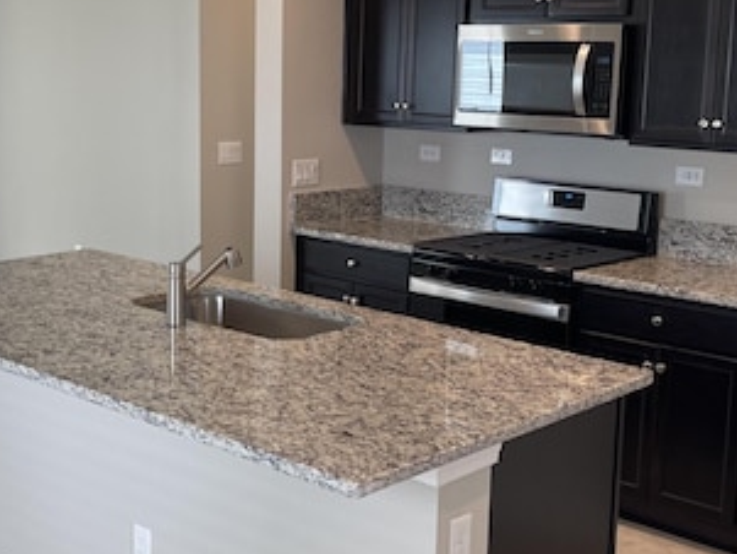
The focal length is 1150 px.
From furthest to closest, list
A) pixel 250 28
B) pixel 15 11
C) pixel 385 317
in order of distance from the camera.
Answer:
pixel 15 11 > pixel 250 28 > pixel 385 317

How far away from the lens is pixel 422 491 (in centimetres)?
231

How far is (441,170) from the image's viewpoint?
5251 millimetres

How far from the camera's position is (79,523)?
316 cm

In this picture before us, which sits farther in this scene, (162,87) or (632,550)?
(162,87)

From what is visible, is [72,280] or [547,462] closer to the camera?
[547,462]

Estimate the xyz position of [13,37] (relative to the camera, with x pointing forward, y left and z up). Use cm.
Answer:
(728, 230, 155)

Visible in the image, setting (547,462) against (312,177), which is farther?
(312,177)

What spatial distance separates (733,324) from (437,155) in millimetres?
1845

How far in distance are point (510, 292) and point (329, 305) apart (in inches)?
44.9

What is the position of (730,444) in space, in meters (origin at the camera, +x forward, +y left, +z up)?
(3.86, -1.19, -0.55)

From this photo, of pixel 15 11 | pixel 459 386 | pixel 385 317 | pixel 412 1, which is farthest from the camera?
pixel 15 11

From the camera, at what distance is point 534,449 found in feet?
8.59

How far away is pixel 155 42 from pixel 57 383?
13.1ft

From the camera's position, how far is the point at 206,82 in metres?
5.61

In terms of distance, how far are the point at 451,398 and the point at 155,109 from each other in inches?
166

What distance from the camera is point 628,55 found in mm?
4222

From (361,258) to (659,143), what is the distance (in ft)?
4.30

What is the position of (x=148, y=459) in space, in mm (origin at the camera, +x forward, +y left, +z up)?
(2914, 563, -465)

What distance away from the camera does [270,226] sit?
5.03m

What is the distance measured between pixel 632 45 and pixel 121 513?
249 centimetres

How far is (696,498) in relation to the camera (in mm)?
3964

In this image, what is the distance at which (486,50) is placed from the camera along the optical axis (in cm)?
460
